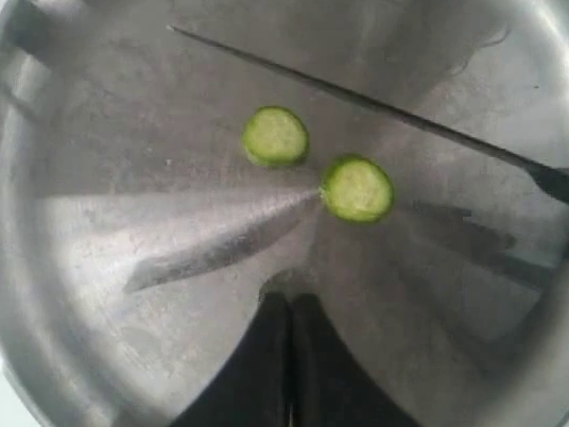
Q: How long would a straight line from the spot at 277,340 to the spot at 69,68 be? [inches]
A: 5.7
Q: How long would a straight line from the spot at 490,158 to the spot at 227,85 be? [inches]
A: 4.5
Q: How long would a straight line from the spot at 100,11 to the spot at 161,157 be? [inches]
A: 2.3
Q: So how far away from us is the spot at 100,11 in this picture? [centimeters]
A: 19.1
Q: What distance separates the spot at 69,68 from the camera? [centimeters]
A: 19.0
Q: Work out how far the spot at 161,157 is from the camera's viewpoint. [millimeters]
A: 197
